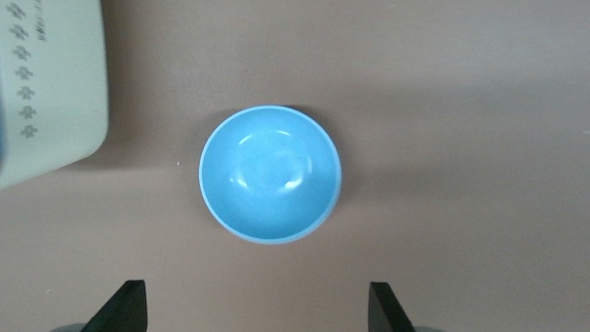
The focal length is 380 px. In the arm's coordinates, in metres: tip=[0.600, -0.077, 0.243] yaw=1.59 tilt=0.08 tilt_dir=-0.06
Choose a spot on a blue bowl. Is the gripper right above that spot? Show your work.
Blue bowl: at (270, 164)
Going straight down, the gripper lands at: (272, 184)
Offset right in the picture ≈ -0.002 m
Offset up in the picture ≈ 0.021 m
Picture right, in the arm's axes = (cos(yaw), sin(yaw)) = (cos(1.59), sin(1.59)) = (-0.019, 1.000)
Picture up, in the arm's axes = (-sin(yaw), cos(yaw)) = (-1.000, -0.019)
Move = offset right × picture right + offset up × picture up = -0.002 × (-0.019, 1.000) + 0.021 × (-1.000, -0.019) = (-0.021, -0.002) m
Goal = tip + move = (0.600, -0.077) + (-0.021, -0.002) = (0.579, -0.079) m
Length of the move = √((-0.021)² + (-0.002)²) = 0.021 m
Lined up (within 0.02 m)? 0.021 ≥ 0.02, so no
